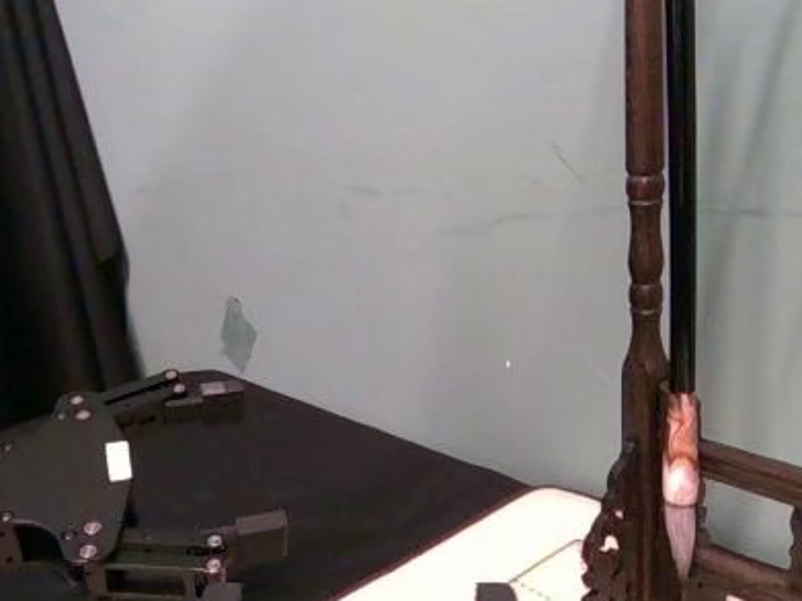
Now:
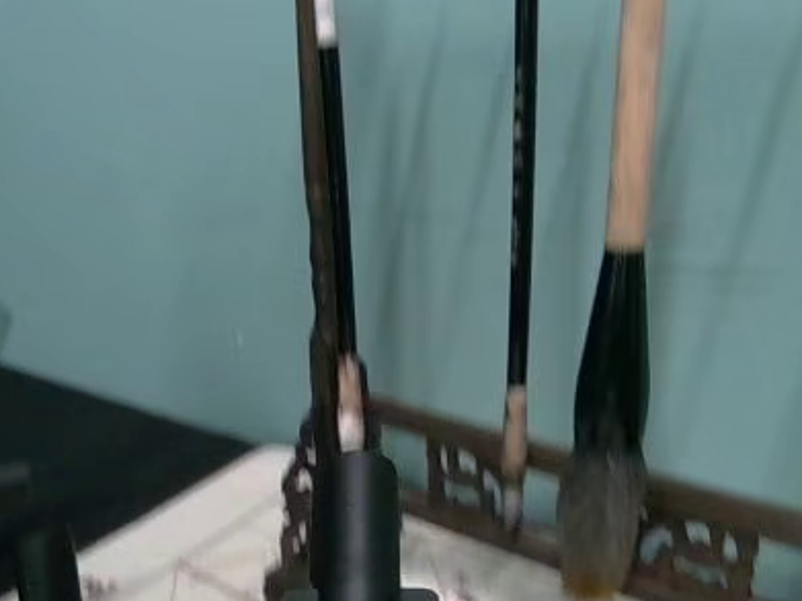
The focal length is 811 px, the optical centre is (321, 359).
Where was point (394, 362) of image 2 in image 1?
[715, 397]
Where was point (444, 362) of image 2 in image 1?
[786, 399]
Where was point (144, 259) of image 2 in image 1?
[399, 270]
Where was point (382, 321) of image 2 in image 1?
[699, 344]
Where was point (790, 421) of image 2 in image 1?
out of view
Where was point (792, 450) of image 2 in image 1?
out of view
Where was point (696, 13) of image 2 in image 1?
out of view
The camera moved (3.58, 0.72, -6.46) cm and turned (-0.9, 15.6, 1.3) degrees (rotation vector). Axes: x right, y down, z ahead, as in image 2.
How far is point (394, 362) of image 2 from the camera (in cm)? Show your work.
Same point in image 1: (715, 397)
Lens distortion: small
Corrected for the turn = (715, 397) rotated by (0.9, -15.6, -1.3) degrees = (469, 376)
Disparity in x = 469 - 394 = 75 px
Pixels from centre = 469 - 321 = 148 px
Depth = (focal length * move right - pixels from centre * move ahead) / disparity = (811 * 3.58 - 148 * (-6.46)) / 75 = (2903.38 - (-956.08)) / 75 = 3859.46 / 75 = 51.5 cm
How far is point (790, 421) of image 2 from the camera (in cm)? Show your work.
Same point in image 1: out of view, so can't triangulate
Depth by eye ≈ 37.1 cm
